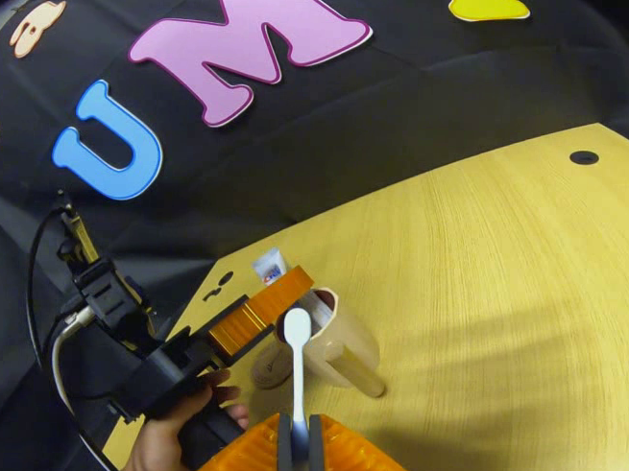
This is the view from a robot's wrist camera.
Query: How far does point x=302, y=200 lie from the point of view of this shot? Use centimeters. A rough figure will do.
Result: It's roughly 69 cm from the lens.
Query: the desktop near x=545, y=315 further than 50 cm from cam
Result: no
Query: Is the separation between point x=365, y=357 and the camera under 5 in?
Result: no
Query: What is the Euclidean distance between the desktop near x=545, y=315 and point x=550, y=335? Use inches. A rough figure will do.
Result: About 1 in.
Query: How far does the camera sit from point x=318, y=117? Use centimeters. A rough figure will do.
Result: Close to 53 cm.
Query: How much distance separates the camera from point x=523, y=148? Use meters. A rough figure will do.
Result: Approximately 0.47 m.
